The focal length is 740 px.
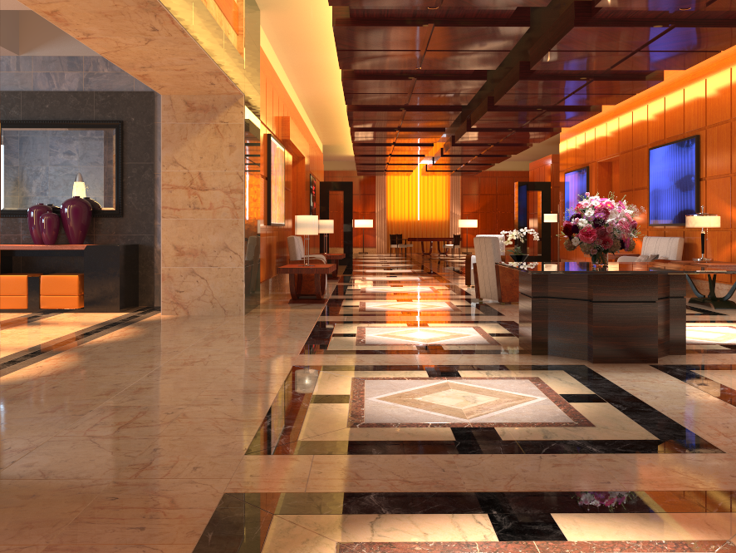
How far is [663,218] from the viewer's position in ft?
42.7

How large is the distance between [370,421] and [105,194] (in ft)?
23.8

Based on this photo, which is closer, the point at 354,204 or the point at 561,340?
the point at 561,340

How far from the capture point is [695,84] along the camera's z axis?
11.7 m

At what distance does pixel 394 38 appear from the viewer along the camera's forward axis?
27.5ft

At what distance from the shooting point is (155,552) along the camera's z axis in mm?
2500

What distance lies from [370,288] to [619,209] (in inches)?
292

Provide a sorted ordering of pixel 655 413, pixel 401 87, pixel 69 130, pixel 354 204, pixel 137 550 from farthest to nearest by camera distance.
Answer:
pixel 354 204, pixel 401 87, pixel 69 130, pixel 655 413, pixel 137 550

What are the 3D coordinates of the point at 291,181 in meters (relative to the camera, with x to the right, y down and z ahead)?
(-1.60, -1.99, 15.39)

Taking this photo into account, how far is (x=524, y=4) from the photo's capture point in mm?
7084

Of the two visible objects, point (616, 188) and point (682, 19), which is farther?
point (616, 188)

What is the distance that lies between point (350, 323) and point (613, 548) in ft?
19.6

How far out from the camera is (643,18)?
7874 millimetres

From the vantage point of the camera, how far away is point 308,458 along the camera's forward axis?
11.5 feet

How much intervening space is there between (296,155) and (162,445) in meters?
13.1

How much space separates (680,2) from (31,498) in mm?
6909

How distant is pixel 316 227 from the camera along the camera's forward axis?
10.6 metres

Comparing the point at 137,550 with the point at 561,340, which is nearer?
the point at 137,550

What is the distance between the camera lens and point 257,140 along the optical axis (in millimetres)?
10087

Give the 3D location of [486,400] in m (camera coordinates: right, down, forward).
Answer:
(0.74, 0.77, 4.64)

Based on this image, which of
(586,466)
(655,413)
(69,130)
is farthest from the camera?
(69,130)

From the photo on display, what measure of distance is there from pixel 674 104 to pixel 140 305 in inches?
369

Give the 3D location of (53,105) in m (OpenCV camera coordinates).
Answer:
(-4.35, -2.36, 10.09)
